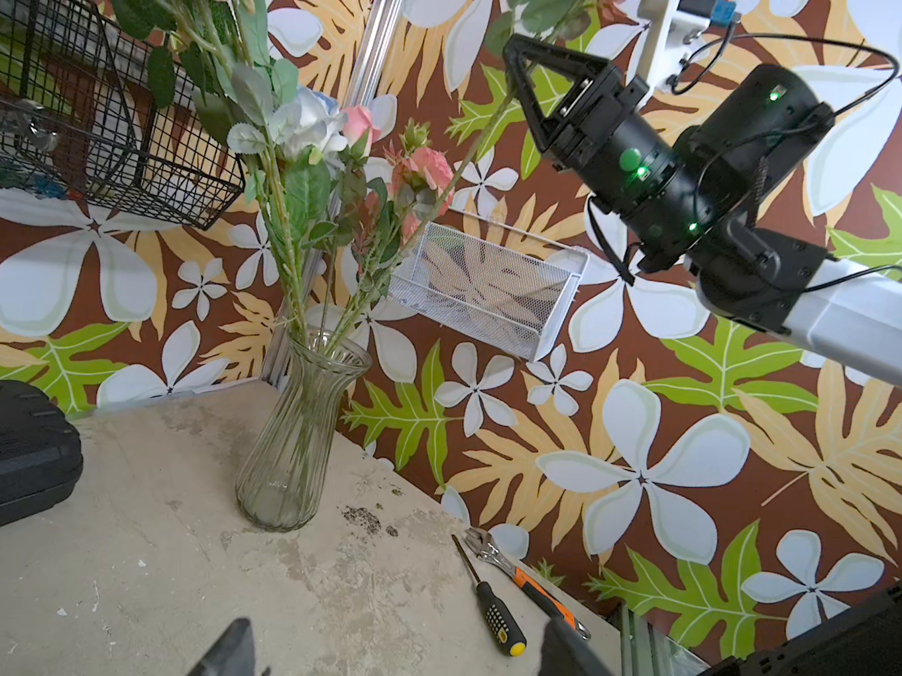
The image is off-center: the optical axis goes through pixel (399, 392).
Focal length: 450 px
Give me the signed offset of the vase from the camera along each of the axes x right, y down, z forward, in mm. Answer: (-133, 93, 500)
